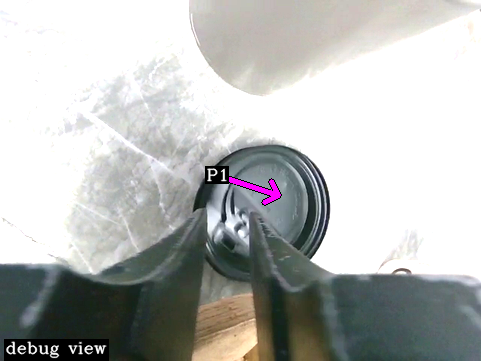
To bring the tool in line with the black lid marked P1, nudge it right.
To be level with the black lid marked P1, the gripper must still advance 2in.
